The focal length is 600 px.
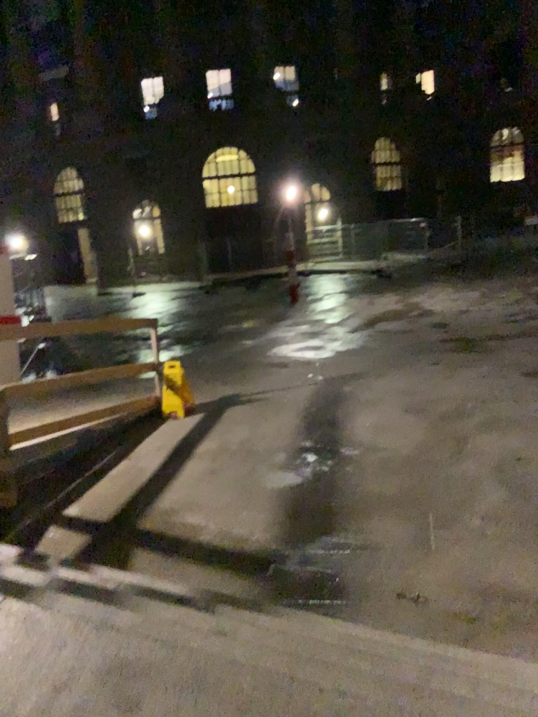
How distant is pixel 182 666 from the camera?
188 centimetres

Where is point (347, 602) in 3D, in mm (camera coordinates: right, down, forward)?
(443, 1398, 3340)

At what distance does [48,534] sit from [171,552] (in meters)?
1.02

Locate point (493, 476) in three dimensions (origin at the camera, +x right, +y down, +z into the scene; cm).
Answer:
(179, 100, 478)

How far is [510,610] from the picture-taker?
3.20 metres

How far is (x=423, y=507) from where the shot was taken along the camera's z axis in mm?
4395

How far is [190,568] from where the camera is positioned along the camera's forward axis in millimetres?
3764

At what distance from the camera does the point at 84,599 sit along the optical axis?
8.58ft

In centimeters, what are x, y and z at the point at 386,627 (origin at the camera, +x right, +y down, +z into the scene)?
(61, 143, 310)

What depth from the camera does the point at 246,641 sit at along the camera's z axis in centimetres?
223

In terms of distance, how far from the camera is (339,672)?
192 centimetres

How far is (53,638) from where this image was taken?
2.06 metres

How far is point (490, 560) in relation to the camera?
3.65 meters

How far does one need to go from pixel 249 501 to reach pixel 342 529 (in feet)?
2.75
